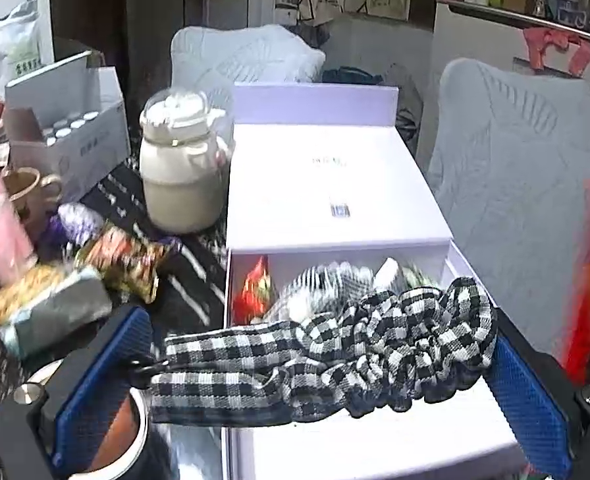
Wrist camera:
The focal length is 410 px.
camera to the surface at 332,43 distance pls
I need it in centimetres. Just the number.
210.9

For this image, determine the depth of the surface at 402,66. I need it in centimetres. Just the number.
203.1

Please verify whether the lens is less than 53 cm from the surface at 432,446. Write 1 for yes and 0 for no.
1

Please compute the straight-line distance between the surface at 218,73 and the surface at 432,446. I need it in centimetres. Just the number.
69.4

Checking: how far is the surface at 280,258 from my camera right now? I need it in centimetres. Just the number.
37.4

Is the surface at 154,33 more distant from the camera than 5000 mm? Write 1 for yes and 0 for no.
0

